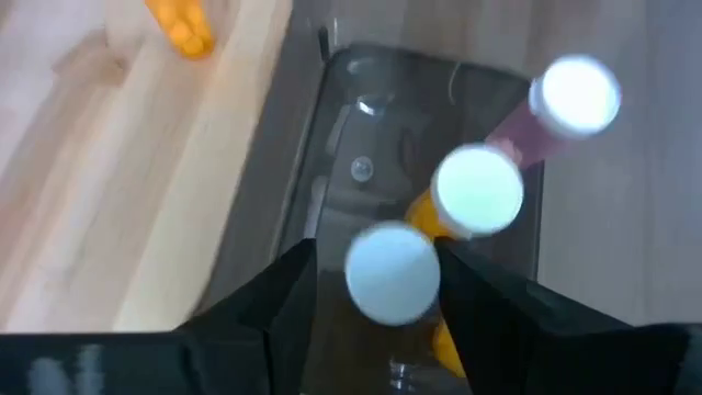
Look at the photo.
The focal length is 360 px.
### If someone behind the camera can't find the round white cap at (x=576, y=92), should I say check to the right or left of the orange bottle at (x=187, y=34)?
right

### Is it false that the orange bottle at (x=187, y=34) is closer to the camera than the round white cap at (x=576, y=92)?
yes

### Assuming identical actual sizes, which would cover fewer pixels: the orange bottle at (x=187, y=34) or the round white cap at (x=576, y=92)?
the orange bottle

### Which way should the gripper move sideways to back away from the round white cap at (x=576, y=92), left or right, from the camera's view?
left

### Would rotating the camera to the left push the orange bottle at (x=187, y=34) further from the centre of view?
no

